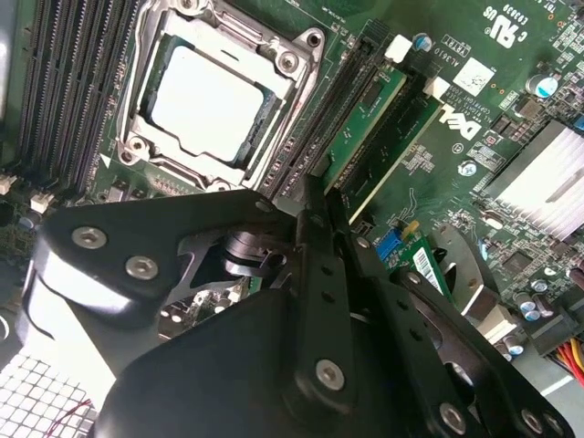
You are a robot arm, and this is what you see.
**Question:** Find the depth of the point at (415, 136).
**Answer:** 13.6 cm

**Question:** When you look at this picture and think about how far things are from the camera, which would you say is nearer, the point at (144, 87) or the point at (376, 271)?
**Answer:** The point at (376, 271)

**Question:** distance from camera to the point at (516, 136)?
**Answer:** 16.3 cm

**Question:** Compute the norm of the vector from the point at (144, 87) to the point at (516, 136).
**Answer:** 17.0 cm

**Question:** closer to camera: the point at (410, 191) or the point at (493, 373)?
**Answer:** The point at (493, 373)

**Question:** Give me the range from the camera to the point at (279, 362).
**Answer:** 7.1 cm

